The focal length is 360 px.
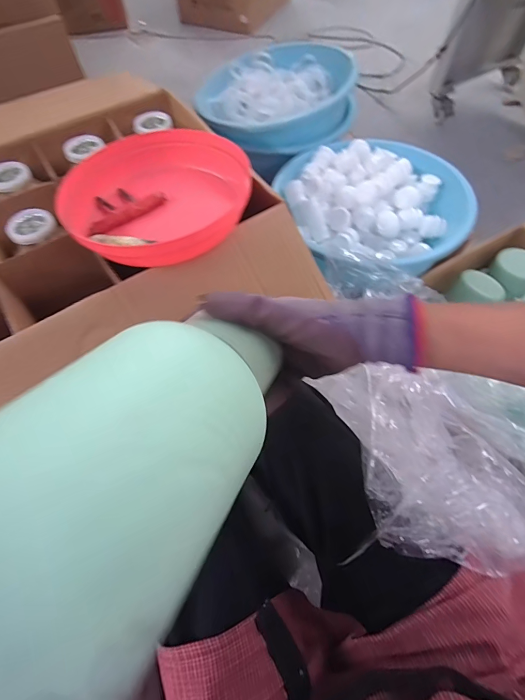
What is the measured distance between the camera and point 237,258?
0.447 m

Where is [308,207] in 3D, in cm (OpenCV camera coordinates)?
(9.0, -27.9, 70.5)

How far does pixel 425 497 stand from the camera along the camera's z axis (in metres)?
0.370

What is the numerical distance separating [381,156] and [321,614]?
76.0cm

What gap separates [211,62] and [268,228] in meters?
1.833

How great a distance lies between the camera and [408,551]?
334 millimetres

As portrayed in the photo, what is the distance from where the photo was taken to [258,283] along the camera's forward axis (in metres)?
0.457

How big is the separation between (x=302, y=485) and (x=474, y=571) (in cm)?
18.8

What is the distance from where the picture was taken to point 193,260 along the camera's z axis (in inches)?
17.09

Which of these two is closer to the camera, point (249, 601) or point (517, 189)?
point (249, 601)

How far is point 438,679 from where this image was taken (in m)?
0.304

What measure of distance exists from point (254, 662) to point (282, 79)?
105.4 cm

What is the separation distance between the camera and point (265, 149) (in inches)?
30.12

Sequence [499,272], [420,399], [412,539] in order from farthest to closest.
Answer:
[499,272] > [420,399] > [412,539]

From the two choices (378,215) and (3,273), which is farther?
(378,215)

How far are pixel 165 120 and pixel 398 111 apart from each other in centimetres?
134.9

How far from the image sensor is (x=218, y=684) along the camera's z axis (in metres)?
0.300

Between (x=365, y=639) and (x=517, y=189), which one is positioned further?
(x=517, y=189)

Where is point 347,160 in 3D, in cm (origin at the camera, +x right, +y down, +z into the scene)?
(17.0, -38.0, 72.0)

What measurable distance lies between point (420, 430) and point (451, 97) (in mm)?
1586

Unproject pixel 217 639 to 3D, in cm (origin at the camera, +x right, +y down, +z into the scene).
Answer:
(-3.9, 25.1, 31.1)

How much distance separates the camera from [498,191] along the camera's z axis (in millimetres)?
1373

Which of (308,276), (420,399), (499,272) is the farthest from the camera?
(499,272)
